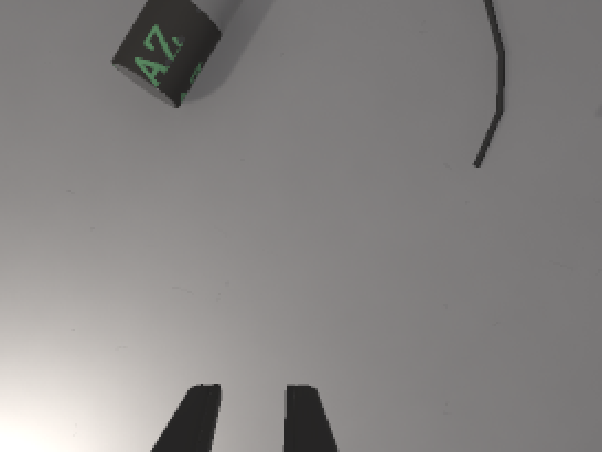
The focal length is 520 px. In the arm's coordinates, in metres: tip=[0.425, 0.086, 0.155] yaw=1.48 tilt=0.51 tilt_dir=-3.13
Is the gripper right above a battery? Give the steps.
Battery: at (181, 23)
Where the gripper would land: (293, 334)
Offset right in the image ≈ -0.045 m
Offset up in the image ≈ 0.132 m
Image right, in the arm's axes = (cos(yaw), sin(yaw)) = (cos(1.48), sin(1.48)) = (0.091, 0.996)
Image up, in the arm's axes = (-sin(yaw), cos(yaw)) = (-0.996, 0.091)
Move = offset right × image right + offset up × image up = -0.045 × (0.091, 0.996) + 0.132 × (-0.996, 0.091) = (-0.136, -0.033) m
Goal = tip + move = (0.425, 0.086) + (-0.136, -0.033) = (0.289, 0.053) m
Distance to move = √((-0.136)² + (-0.033)²) = 0.140 m
Lined up (within 0.02 m)? 0.140 ≥ 0.02, so no
